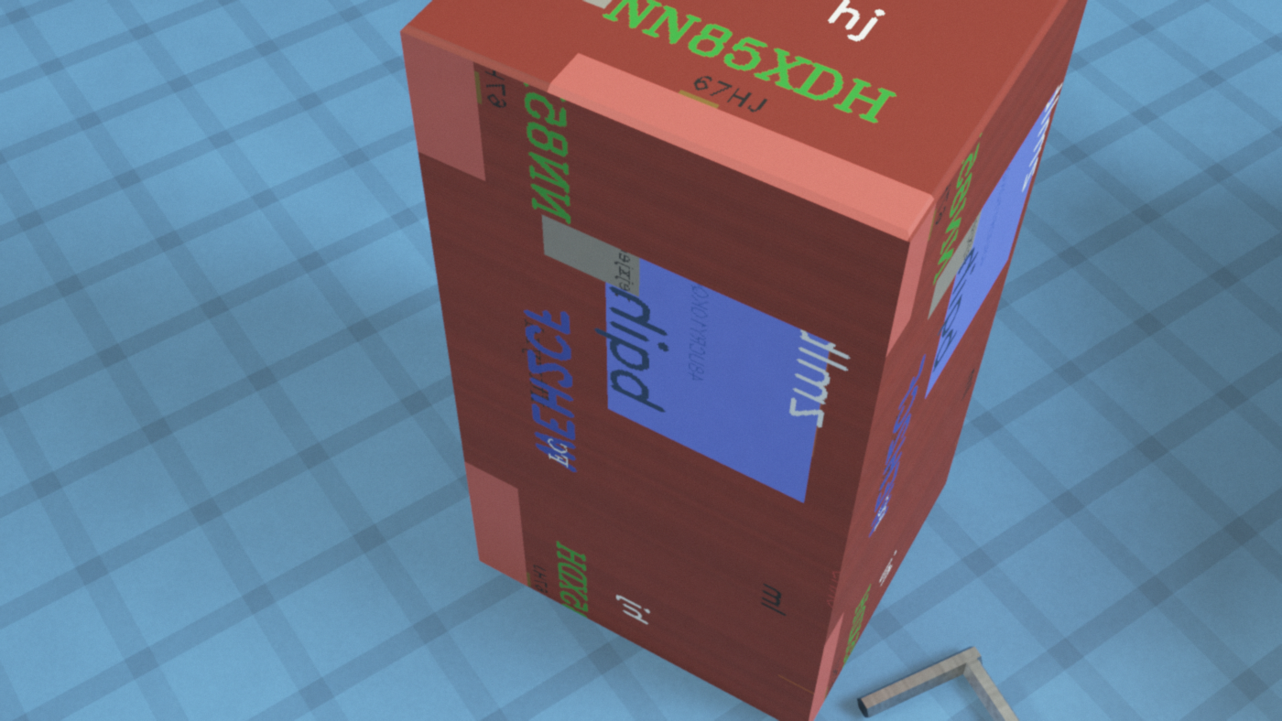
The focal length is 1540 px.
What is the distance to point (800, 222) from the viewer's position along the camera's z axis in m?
0.180

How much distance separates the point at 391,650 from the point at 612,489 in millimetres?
65

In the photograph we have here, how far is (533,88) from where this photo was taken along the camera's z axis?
188mm

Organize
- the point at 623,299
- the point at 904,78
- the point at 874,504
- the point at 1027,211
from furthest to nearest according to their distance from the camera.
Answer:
the point at 1027,211 > the point at 874,504 > the point at 623,299 > the point at 904,78

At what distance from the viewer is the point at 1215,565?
0.297 metres

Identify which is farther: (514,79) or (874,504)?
(874,504)

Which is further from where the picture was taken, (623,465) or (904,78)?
(623,465)

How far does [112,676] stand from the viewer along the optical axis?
0.925 feet

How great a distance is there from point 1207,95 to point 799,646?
20.4 cm

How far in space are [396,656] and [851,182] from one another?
148mm

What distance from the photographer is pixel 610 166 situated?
191 millimetres

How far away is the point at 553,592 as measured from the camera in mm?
289

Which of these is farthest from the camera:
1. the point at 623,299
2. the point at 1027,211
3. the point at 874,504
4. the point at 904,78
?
the point at 1027,211

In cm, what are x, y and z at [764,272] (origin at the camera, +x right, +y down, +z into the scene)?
(1.5, -1.1, 18.9)

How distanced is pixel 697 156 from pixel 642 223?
0.056 feet

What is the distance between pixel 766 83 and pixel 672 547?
9.2 cm

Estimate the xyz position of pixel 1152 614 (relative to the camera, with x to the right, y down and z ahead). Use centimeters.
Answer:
(9.6, 4.8, 29.1)

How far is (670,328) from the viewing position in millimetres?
208

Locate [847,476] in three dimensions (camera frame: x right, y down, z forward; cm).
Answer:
(2.8, 1.6, 21.1)

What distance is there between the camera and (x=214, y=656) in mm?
284

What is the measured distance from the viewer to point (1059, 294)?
340 millimetres
